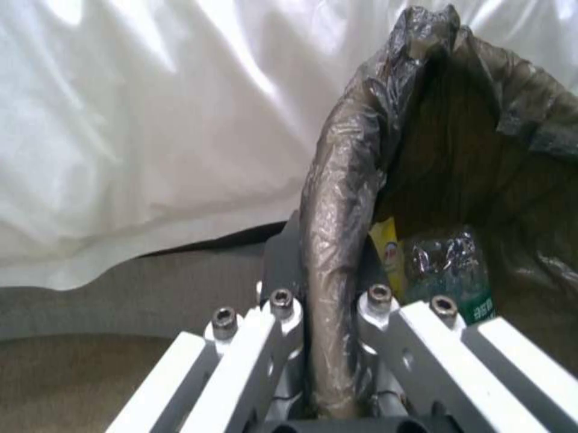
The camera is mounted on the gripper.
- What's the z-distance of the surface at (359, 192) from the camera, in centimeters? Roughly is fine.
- 11 centimeters.
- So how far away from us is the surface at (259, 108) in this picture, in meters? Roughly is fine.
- 0.27 meters.
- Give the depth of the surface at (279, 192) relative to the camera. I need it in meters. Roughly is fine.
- 0.34 meters.
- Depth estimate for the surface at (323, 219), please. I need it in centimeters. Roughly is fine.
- 11 centimeters.
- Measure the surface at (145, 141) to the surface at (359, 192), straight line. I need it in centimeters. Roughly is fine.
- 22 centimeters.
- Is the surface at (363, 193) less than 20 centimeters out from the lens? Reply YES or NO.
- YES.
